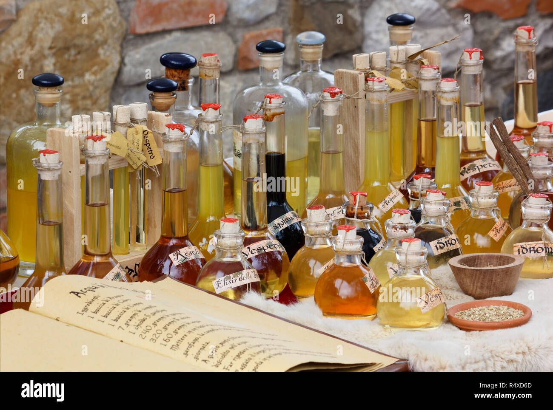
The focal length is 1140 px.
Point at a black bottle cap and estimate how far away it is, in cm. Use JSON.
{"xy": [178, 60], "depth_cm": 159.2}
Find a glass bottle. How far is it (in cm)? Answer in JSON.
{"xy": [25, 171], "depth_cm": 153.7}
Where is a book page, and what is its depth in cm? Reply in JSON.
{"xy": [196, 325], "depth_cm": 120.8}
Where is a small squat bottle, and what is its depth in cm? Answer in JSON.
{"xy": [348, 280], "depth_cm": 132.8}
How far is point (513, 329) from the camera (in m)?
1.300
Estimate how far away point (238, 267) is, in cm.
137.1
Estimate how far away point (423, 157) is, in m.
1.651
